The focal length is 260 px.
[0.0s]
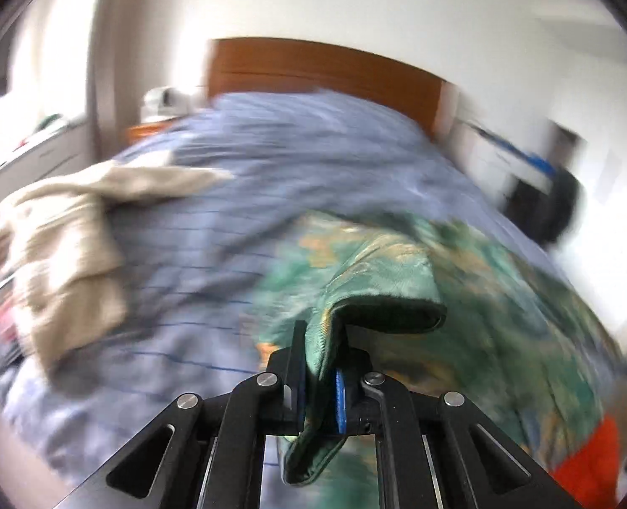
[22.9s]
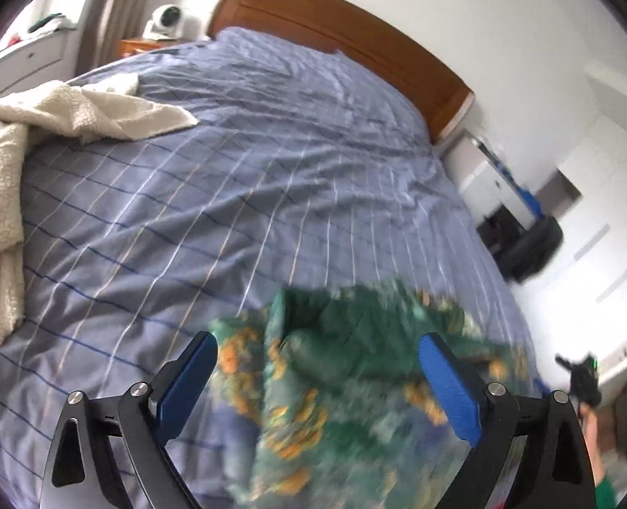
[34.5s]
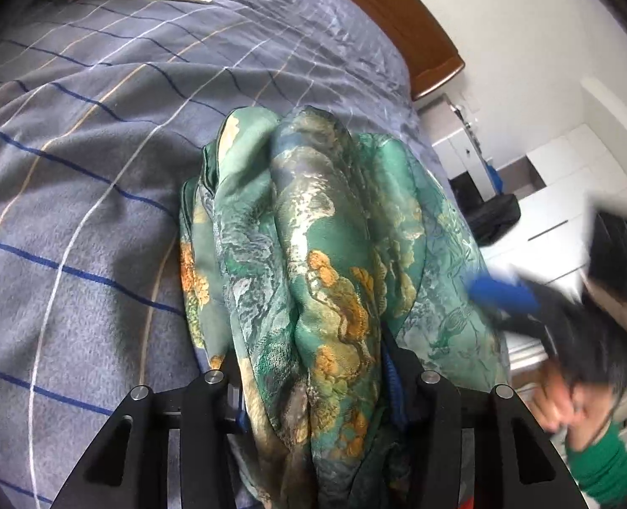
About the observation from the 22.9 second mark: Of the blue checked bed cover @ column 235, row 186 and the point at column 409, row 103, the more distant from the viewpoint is the point at column 409, row 103.
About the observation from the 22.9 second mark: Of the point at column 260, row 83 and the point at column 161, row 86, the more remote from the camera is the point at column 260, row 83.
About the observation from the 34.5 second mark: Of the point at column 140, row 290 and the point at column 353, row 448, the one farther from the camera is the point at column 140, row 290.
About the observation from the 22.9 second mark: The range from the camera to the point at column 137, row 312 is 19.6 centimeters.
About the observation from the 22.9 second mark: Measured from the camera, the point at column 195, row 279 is 25.1 centimeters away.
